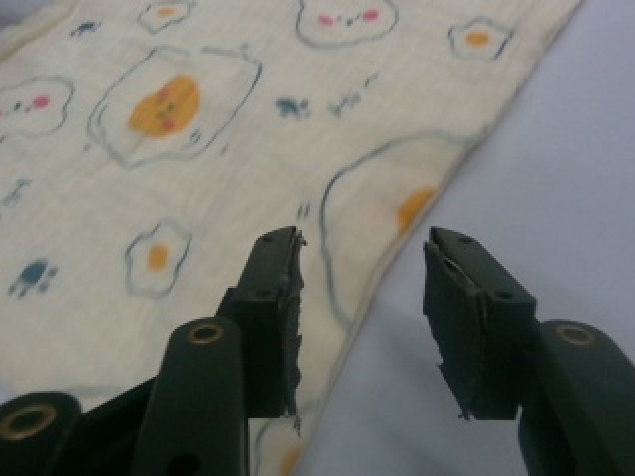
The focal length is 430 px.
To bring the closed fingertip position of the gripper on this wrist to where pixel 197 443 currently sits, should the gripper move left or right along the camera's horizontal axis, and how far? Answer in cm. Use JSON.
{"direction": "left", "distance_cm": 2.5}

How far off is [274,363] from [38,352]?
12.0 centimetres

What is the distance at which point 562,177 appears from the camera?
15.1cm

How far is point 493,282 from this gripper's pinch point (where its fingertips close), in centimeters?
4.1

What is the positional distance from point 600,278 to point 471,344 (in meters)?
0.08

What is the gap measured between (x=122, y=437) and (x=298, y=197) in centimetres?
11.6

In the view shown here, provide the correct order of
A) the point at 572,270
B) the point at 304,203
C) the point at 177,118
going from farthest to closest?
the point at 177,118 > the point at 304,203 > the point at 572,270

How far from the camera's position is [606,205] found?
0.14m

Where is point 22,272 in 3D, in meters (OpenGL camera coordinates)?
(-0.115, -0.014, -0.171)

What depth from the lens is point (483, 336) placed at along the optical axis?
7.1 cm

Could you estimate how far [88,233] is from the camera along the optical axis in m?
0.17

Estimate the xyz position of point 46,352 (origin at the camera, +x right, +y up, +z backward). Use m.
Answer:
(-0.094, -0.040, -0.151)

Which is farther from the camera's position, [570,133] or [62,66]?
[62,66]

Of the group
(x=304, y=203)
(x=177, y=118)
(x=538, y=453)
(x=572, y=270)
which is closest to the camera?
(x=538, y=453)

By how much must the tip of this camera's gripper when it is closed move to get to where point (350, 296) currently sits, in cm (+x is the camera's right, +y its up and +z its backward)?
(0.0, -1.3, -3.2)

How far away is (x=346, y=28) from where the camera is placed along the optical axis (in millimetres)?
215

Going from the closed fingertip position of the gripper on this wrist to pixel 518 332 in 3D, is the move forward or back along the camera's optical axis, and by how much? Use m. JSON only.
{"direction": "back", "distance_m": 0.042}

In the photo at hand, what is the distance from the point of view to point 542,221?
14.4cm

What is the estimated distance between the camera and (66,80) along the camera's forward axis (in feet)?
0.76

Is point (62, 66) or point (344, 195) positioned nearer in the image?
point (344, 195)

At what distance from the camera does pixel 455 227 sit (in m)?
0.15

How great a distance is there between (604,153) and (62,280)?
20.7 cm

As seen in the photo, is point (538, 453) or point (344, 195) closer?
point (538, 453)

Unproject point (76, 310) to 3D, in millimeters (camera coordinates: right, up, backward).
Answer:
(-88, -26, -158)

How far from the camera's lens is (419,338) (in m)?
0.14

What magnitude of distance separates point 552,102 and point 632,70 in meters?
0.04

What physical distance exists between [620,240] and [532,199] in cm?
2.9
